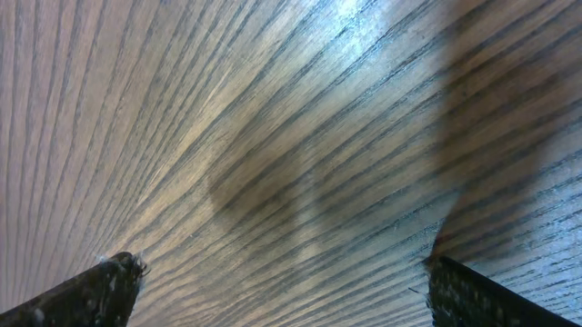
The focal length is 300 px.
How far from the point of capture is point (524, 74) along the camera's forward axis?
0.070m

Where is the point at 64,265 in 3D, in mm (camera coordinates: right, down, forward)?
(-167, 77, 217)

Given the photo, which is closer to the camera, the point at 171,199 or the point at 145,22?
the point at 145,22

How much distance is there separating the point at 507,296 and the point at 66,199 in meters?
0.214

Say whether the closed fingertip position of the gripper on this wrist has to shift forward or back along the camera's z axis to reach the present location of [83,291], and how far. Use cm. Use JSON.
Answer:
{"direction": "back", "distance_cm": 2.5}

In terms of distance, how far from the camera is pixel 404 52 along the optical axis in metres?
0.078

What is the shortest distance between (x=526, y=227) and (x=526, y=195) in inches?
0.41

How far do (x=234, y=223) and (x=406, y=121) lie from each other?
83 mm

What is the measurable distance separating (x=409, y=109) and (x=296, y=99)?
1.34 inches

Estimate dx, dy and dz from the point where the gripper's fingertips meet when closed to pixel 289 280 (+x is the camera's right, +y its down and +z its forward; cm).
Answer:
(0.1, 1.8, 3.6)

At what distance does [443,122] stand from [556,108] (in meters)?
0.024

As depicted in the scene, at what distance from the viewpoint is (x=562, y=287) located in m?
0.087

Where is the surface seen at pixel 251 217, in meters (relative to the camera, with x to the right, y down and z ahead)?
(-0.015, 0.023, 0.124)

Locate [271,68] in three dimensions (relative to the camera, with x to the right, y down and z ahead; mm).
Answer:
(-5, -30, 94)

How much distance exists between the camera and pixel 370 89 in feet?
0.280

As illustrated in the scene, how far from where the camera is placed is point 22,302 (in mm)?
289

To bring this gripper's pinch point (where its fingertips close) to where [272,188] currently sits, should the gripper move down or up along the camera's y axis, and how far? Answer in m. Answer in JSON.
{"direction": "up", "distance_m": 0.025}

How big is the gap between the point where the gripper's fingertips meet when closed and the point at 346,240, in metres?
0.027

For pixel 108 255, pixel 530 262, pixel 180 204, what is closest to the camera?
pixel 530 262

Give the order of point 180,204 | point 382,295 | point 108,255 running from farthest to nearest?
1. point 108,255
2. point 180,204
3. point 382,295

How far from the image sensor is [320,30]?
0.084 m

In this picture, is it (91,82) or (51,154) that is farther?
(51,154)

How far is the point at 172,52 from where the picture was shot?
10.6 cm

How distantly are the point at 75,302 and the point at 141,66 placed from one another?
0.276ft

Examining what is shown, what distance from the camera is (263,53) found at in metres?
0.093

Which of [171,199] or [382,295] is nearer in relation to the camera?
[382,295]

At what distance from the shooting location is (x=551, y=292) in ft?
0.293
